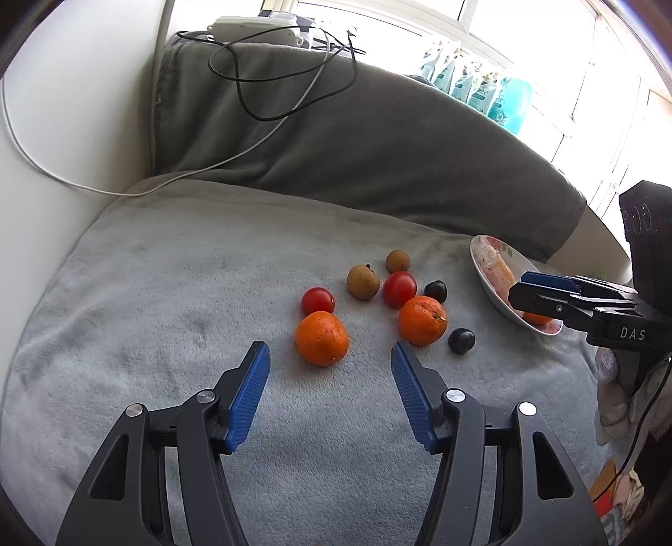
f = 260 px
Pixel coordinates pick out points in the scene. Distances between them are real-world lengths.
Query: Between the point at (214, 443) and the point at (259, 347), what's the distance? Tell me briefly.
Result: 54 mm or so.
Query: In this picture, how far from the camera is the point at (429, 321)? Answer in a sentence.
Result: I'd say 187 mm.
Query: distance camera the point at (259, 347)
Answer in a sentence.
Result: The point at (259, 347) sits about 111 mm away.
